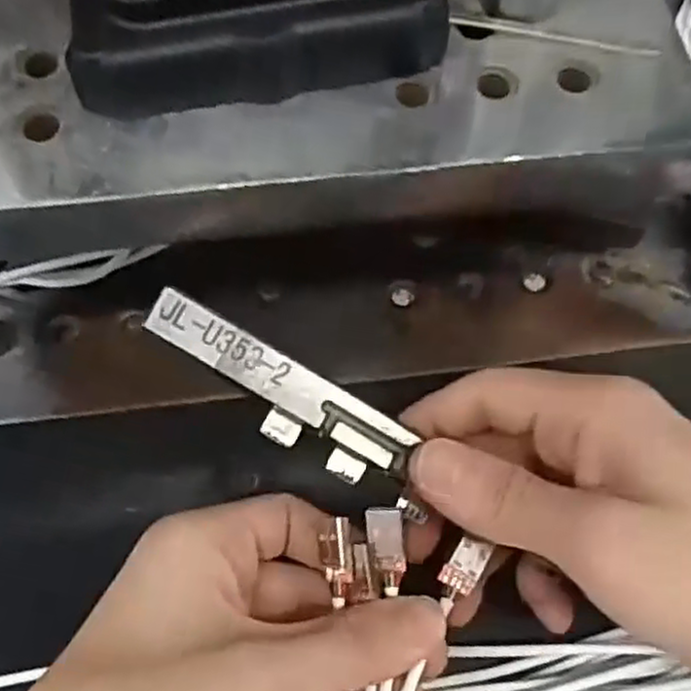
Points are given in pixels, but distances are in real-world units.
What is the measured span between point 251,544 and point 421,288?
0.503 feet

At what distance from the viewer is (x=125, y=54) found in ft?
0.693

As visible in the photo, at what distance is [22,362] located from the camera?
0.324 m

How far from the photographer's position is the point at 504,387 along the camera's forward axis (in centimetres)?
23.9

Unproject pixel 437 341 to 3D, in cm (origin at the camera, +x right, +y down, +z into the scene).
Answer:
(4.1, -0.2, 33.3)

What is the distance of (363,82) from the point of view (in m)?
0.231

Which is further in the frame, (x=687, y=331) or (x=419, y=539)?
(x=687, y=331)

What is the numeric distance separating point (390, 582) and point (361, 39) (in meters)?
0.163

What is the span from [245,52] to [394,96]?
0.046 meters

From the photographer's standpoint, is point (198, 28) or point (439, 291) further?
point (439, 291)

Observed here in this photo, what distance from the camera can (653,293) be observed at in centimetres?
33.8

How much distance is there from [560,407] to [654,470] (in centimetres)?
3.5

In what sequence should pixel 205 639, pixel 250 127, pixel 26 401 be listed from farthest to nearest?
pixel 26 401 → pixel 250 127 → pixel 205 639

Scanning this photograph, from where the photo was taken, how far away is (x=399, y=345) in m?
0.335

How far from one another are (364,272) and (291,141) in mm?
126

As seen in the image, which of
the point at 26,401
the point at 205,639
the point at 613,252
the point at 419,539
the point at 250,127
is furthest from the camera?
the point at 613,252

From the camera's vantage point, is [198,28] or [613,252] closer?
[198,28]

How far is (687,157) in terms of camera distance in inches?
9.16

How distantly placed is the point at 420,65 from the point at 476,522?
137mm

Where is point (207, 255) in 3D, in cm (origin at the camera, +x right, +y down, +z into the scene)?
(-6.0, -3.9, 33.2)

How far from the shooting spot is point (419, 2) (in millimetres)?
216

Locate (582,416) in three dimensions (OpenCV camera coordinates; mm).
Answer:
(69, 21, 219)

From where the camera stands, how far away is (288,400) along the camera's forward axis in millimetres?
231
